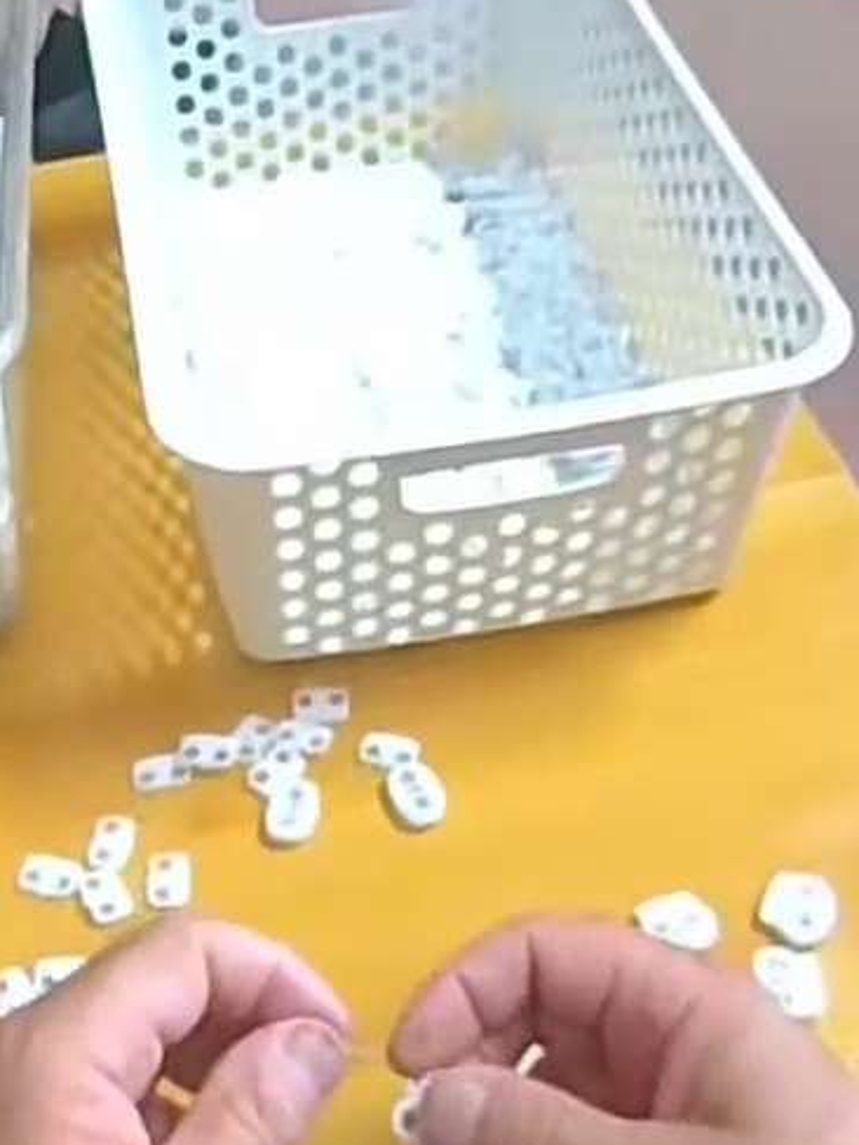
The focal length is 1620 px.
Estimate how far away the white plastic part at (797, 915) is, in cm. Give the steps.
Edges: (756, 911), (839, 911)
Real size ≈ 2.4 cm
Size in the image = 839 - 756 = 83 px
Distance = focal length × real size / size in the image = 1620 × 2.4 / 83 = 46.8 cm
